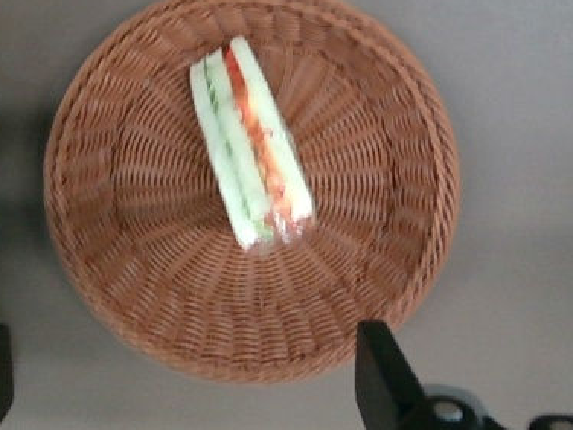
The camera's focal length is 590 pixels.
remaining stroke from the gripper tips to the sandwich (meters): 0.215
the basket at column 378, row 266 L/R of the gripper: right
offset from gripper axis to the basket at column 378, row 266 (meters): right: 0.104, down: 0.096
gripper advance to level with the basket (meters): 0.281
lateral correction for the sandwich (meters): right: 0.006
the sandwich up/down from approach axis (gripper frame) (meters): up: 0.012
